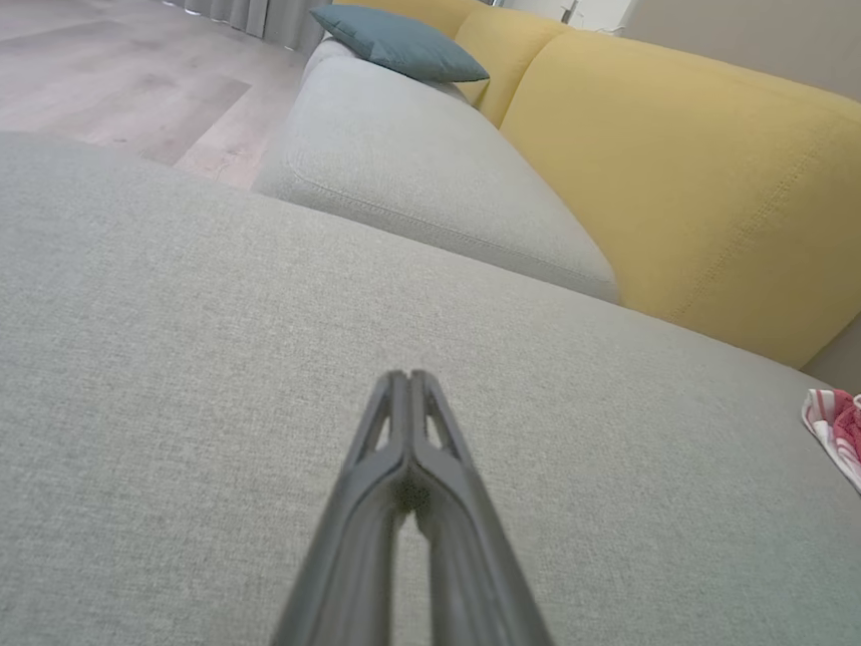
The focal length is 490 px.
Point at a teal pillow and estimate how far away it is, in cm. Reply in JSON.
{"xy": [386, 37], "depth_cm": 151.8}
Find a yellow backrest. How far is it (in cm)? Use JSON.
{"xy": [748, 190], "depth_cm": 64.0}
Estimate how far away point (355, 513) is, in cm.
6.8
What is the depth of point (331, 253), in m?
0.380
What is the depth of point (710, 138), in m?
0.718
